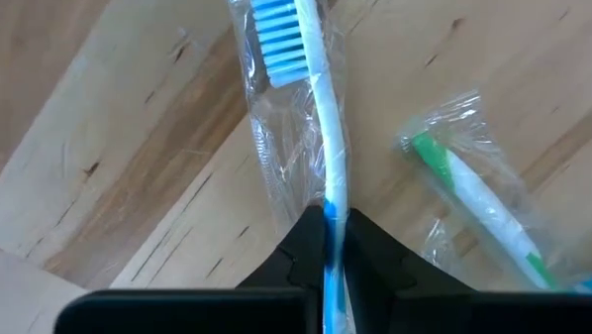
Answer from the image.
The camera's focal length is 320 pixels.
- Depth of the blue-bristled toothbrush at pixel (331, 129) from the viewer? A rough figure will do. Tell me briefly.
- I'd estimate 0.09 m.
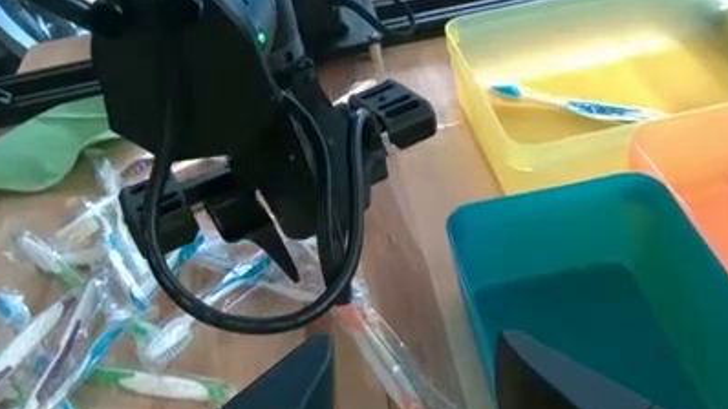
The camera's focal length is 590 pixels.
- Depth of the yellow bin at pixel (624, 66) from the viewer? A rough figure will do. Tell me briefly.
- I'd estimate 0.54 m.
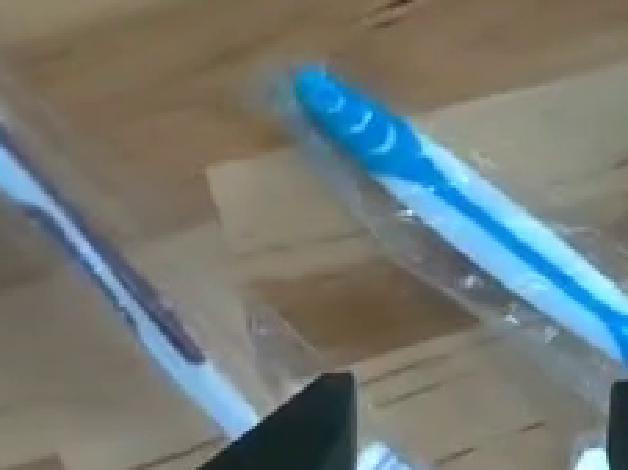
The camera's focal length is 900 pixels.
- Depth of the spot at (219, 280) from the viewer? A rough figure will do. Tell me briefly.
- I'd estimate 0.17 m.
